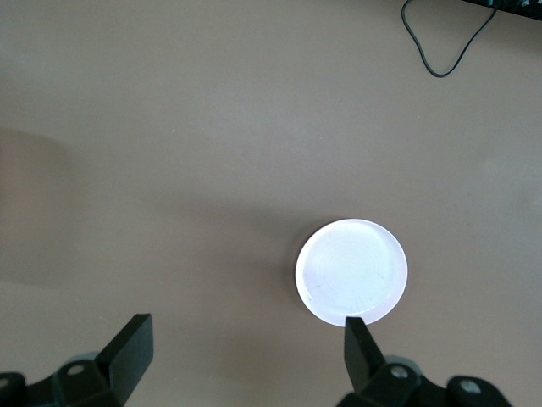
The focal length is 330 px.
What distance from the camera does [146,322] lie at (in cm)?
14.3

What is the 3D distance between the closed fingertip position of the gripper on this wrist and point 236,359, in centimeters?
47.4

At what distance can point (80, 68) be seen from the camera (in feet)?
1.73

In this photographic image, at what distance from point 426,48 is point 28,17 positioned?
63.7cm

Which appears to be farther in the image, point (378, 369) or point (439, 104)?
point (439, 104)

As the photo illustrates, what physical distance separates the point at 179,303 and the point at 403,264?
1.278ft

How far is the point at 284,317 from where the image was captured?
1.875ft

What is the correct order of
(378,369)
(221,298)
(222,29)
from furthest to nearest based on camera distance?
1. (221,298)
2. (222,29)
3. (378,369)

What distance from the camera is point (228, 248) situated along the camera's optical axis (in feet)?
1.83

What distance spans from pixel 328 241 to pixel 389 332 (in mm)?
200

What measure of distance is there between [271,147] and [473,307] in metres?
0.45

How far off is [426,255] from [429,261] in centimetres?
1.2

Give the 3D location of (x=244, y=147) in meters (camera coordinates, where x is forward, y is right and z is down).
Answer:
(0.539, -0.047, -0.093)

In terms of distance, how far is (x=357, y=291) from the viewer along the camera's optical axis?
1.824 feet

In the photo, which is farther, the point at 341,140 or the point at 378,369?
the point at 341,140

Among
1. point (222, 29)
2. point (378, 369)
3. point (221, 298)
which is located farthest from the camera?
point (221, 298)

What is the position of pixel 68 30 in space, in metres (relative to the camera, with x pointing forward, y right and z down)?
(0.521, -0.329, -0.281)

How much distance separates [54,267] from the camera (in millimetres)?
567

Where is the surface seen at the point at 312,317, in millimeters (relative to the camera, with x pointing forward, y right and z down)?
(571, 69, 197)

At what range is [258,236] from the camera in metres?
0.56

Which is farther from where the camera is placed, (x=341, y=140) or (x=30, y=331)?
(x=30, y=331)

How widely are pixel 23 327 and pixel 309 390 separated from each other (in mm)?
525

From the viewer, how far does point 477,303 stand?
564 millimetres

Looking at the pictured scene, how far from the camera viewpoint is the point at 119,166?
54.5 centimetres

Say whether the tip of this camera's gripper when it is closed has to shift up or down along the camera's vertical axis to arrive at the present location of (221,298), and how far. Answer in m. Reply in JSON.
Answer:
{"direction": "down", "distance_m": 0.104}

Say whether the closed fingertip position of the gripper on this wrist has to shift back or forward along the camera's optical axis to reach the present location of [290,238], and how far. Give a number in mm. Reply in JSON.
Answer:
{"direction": "forward", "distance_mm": 392}

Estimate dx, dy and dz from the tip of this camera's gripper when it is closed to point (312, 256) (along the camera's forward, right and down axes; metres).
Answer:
(0.386, 0.076, 0.027)
